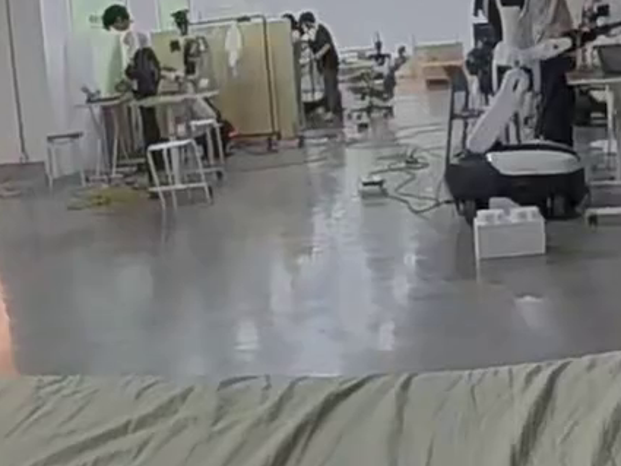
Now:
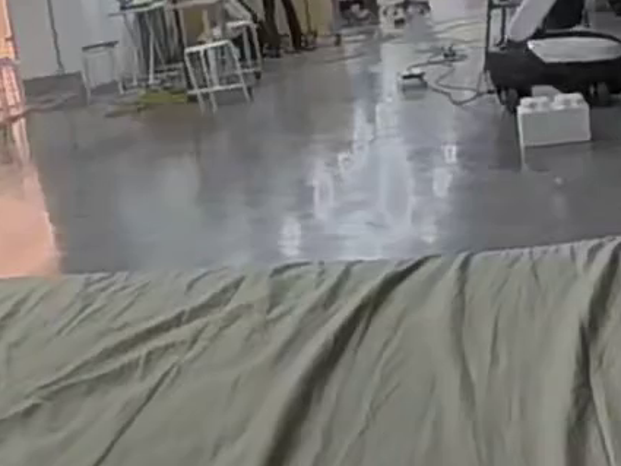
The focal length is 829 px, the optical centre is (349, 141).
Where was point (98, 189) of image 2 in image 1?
[55, 281]
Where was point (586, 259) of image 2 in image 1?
[523, 383]
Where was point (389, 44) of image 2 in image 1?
[352, 149]
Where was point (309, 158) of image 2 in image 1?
[268, 261]
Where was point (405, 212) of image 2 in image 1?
[362, 319]
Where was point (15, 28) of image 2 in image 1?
out of view
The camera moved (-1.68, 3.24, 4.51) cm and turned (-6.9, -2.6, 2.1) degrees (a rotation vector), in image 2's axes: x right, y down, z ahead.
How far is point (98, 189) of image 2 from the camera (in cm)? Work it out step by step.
Same point in image 1: (55, 281)
Lens distortion: too large to triangulate
Depth ≈ 413.6 cm
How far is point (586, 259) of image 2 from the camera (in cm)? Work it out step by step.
Same point in image 1: (523, 383)
Lens distortion: too large to triangulate
Depth ≈ 105.0 cm
